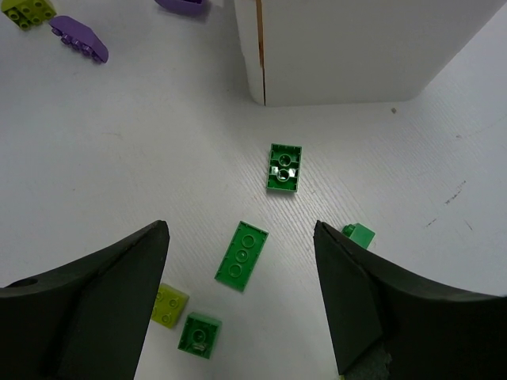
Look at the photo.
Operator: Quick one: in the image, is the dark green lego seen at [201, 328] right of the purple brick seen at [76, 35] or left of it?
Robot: right
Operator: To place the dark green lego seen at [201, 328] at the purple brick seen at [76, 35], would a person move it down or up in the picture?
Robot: up
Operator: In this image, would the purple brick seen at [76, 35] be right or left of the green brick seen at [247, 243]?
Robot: left
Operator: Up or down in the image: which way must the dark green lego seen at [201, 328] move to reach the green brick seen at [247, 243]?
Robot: up
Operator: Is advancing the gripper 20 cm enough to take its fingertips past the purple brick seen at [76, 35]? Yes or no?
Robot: no
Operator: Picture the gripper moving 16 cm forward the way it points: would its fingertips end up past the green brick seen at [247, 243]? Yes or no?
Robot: yes
